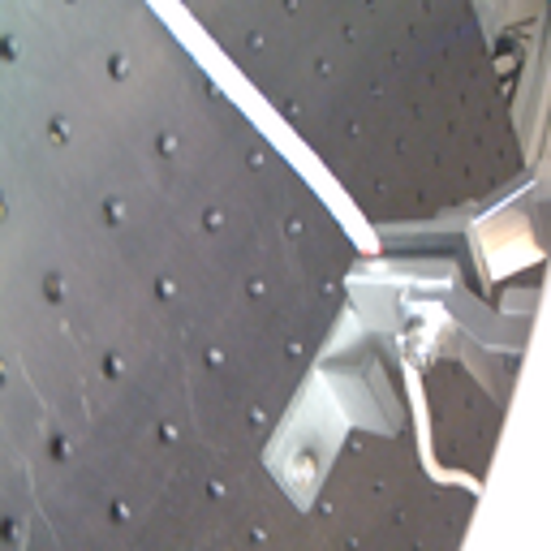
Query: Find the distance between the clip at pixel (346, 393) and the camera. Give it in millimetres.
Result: approximately 164 mm
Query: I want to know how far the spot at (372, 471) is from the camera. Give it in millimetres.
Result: approximately 191 mm
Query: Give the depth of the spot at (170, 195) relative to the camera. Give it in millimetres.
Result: approximately 137 mm
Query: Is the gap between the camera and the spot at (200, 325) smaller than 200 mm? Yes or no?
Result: yes
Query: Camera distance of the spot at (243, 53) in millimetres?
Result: approximately 154 mm
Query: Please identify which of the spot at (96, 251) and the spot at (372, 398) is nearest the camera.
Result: the spot at (96, 251)
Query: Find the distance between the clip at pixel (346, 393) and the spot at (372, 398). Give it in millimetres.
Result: approximately 13 mm
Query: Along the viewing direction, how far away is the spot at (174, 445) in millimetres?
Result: approximately 136 mm
